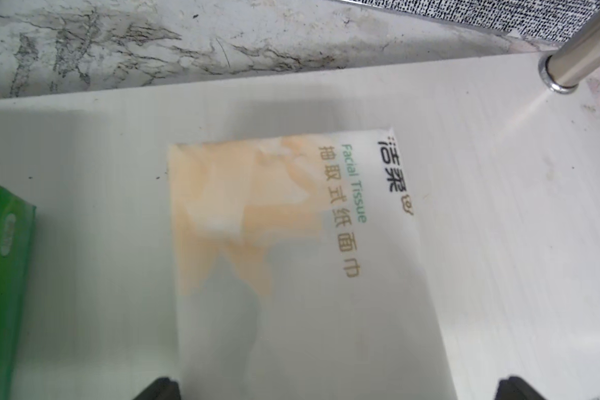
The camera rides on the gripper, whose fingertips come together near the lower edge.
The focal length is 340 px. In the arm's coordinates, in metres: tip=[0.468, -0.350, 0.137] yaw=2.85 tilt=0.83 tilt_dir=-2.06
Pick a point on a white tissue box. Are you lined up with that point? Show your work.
White tissue box: at (309, 311)
Going straight down, the gripper lands at: (327, 389)
Offset right in the picture ≈ -0.006 m
Offset up in the picture ≈ 0.020 m
Picture right, in the arm's axes = (cos(yaw), sin(yaw)) = (cos(2.85), sin(2.85)) = (-0.958, 0.287)
Picture up, in the arm's axes = (-sin(yaw), cos(yaw)) = (-0.287, -0.958)
Move = offset right × picture right + offset up × picture up = -0.006 × (-0.958, 0.287) + 0.020 × (-0.287, -0.958) = (0.000, -0.021) m
New position = tip + move = (0.468, -0.350) + (0.000, -0.021) = (0.468, -0.371) m
Distance to move = √(0.000² + (-0.021)²) = 0.021 m
Lined up (within 0.02 m)? 0.021 ≥ 0.02, so no
